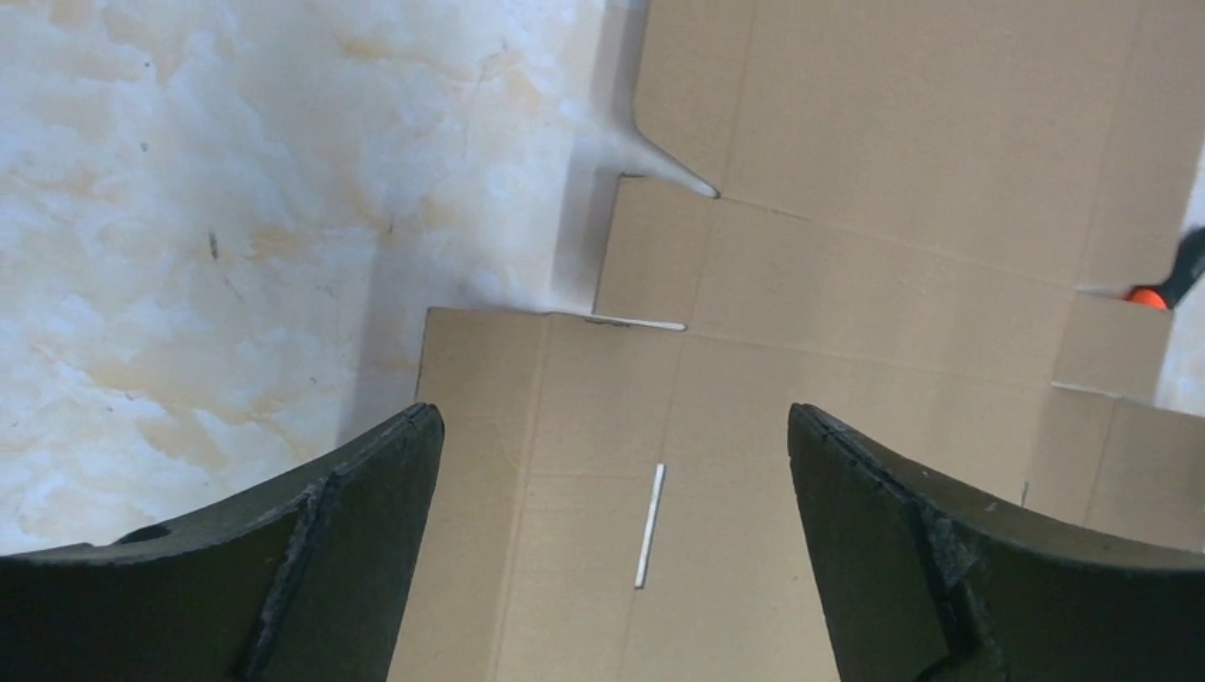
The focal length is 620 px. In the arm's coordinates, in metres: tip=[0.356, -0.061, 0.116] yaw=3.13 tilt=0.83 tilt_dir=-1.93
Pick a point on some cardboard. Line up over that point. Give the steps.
Cardboard: pixel (942, 145)
Going straight down, the gripper lands at: (521, 365)
Gap right in the picture ~ 0.215 m
Gap up in the picture ~ 0.102 m
Picture right, in the arm's axes = (cos(yaw), sin(yaw)) = (cos(3.13), sin(3.13)) = (-1.000, 0.012)
Picture up, in the arm's axes = (-sin(yaw), cos(yaw)) = (-0.012, -1.000)
Move = gap right * picture right + gap up * picture up = 0.215 * (-1.000, 0.012) + 0.102 * (-0.012, -1.000) = (-0.216, -0.099) m
Goal = tip + move = (0.356, -0.061) + (-0.216, -0.099) = (0.140, -0.160) m
Length of the move = sqrt((-0.216)**2 + (-0.099)**2) = 0.238 m
Lined up already (within 0.02 m)? 0.238 >= 0.02, so no
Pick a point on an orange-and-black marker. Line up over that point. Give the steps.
Orange-and-black marker: pixel (1165, 294)
Going straight down, the gripper lands at: (521, 365)
Gap right in the picture ~ 0.416 m
Gap up in the picture ~ 0.028 m
Picture right, in the arm's axes = (cos(yaw), sin(yaw)) = (cos(3.13), sin(3.13)) = (-1.000, 0.012)
Picture up, in the arm's axes = (-sin(yaw), cos(yaw)) = (-0.012, -1.000)
Move = gap right * picture right + gap up * picture up = 0.416 * (-1.000, 0.012) + 0.028 * (-0.012, -1.000) = (-0.416, -0.023) m
Goal = tip + move = (0.356, -0.061) + (-0.416, -0.023) = (-0.060, -0.084) m
Length of the move = sqrt((-0.416)**2 + (-0.023)**2) = 0.417 m
Lined up already (within 0.02 m)? 0.417 >= 0.02, so no
